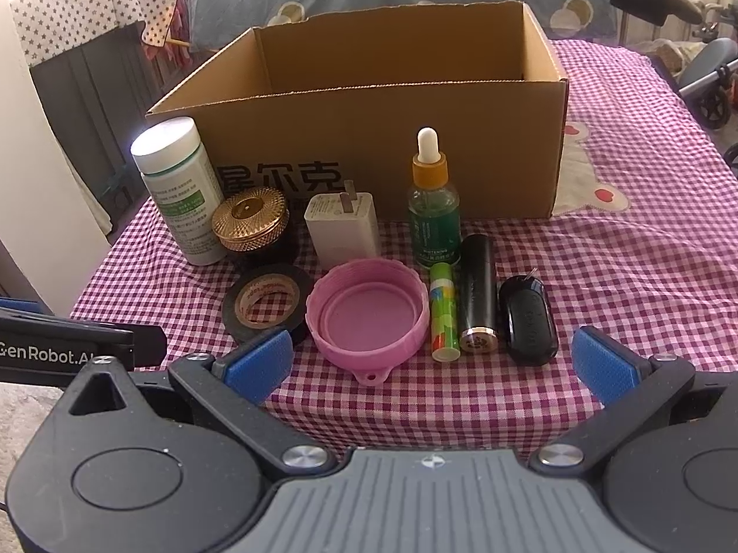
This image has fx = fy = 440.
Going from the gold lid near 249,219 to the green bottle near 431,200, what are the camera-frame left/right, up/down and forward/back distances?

12.0 cm to the right; 1.0 cm up; 2.0 cm back.

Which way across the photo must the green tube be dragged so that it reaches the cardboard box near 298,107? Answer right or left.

Left.

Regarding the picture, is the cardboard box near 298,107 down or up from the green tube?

Up.

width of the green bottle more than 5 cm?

No.

